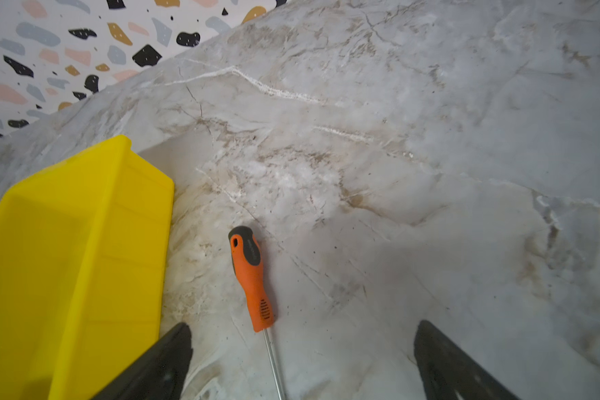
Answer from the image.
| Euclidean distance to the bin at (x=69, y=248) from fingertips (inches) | 14.3 |
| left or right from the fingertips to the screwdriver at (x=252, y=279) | left |
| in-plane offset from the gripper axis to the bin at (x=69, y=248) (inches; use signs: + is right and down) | [-12.0, 3.6] |
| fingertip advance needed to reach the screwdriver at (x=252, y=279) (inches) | 3.1 |
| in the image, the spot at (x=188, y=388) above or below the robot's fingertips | below |
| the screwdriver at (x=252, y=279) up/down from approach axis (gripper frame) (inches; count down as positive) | 1.9 |
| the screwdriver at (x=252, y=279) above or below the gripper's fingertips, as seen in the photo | above |
